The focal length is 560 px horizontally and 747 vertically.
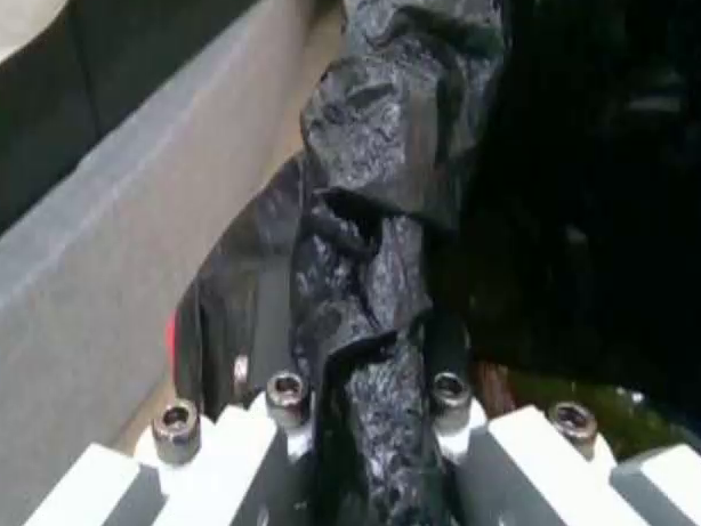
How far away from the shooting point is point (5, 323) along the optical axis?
34.6 cm

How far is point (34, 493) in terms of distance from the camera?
40.4cm

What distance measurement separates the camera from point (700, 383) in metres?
0.219

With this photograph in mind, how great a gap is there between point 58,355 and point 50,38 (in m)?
0.172

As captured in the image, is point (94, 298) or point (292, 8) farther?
point (292, 8)

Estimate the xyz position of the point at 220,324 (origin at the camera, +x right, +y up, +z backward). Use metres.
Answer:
(-0.031, -0.011, -0.132)

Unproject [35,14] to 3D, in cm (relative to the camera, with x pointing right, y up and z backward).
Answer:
(-18.9, 11.2, -31.5)

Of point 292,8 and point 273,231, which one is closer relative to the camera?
point 273,231

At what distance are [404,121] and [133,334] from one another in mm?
422

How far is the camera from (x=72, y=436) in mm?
429

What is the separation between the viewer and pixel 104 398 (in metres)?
0.455

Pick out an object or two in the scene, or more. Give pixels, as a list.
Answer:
- crumpled bag [376, 314]

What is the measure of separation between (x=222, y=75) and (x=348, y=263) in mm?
500

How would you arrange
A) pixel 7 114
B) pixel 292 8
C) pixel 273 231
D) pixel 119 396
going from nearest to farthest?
1. pixel 273 231
2. pixel 7 114
3. pixel 119 396
4. pixel 292 8

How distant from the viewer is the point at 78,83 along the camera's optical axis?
40.7cm

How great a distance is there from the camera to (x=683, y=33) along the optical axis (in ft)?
0.595

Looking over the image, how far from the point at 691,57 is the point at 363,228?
13.3 centimetres

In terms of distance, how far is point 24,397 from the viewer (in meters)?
0.374
